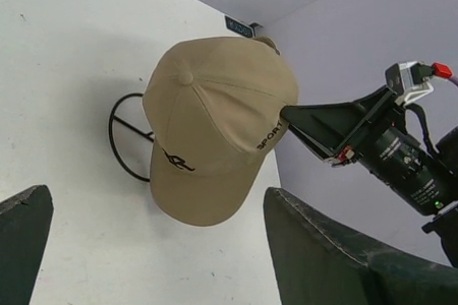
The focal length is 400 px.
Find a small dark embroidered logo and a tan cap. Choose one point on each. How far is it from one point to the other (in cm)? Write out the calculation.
Small dark embroidered logo: pixel (174, 160), depth ≈ 50.5 cm
Tan cap: pixel (217, 94), depth ≈ 44.4 cm
Difference in the image plane ≈ 8.8 cm
Depth difference = 50.5 − 44.4 = 6.1 cm
Straight-line distance = √(difference in the image plane² + depth difference²) = √(8.8² + 6.1²) = 10.7 cm
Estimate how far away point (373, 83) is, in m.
0.827
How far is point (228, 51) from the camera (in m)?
0.461
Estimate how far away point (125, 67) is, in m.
0.642
